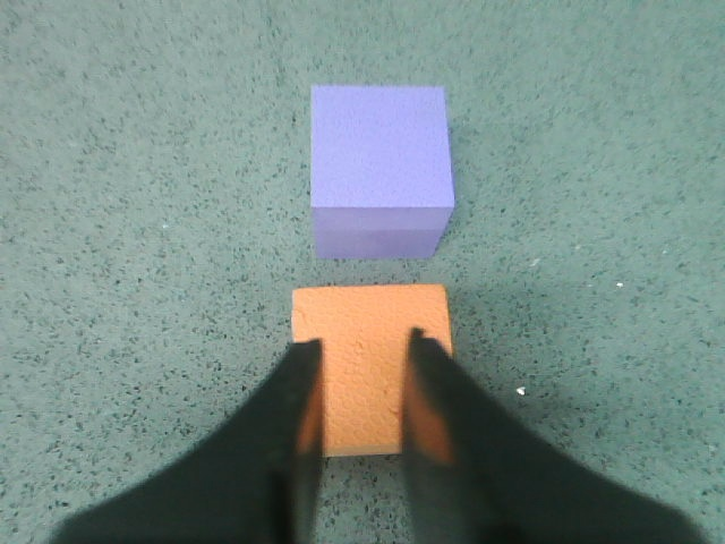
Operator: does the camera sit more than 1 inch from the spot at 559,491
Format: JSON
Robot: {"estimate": true}
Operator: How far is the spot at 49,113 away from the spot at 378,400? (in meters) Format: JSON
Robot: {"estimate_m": 0.246}
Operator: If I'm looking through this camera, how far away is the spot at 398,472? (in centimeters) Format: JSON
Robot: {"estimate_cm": 24.9}
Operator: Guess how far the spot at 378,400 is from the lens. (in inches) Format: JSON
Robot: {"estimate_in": 8.0}
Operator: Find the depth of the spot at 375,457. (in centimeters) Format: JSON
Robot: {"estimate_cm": 25.1}
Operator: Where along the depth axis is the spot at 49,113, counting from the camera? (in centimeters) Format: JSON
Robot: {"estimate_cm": 31.0}
